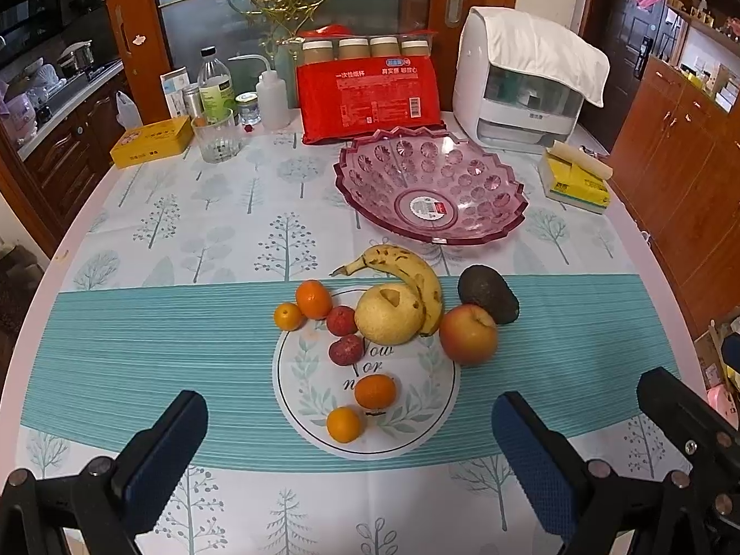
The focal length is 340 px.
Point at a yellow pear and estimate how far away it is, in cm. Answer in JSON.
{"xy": [389, 314], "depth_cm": 33.1}
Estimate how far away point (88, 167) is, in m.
1.246
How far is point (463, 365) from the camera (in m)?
0.360
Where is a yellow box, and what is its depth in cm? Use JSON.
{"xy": [161, 139], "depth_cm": 58.1}
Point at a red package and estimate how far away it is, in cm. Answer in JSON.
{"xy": [352, 97], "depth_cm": 54.3}
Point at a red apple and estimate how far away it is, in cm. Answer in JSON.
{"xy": [469, 334], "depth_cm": 32.3}
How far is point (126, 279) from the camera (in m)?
0.430
